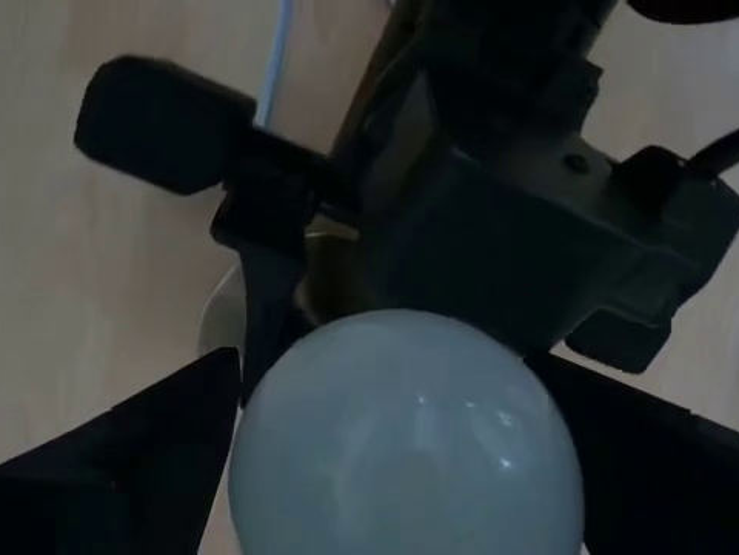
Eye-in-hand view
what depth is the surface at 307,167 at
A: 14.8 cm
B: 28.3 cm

A

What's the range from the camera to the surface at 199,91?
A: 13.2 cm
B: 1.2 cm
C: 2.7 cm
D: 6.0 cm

A

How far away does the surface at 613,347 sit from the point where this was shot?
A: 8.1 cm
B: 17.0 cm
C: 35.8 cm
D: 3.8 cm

B

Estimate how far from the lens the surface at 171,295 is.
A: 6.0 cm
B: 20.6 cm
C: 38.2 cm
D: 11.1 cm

B

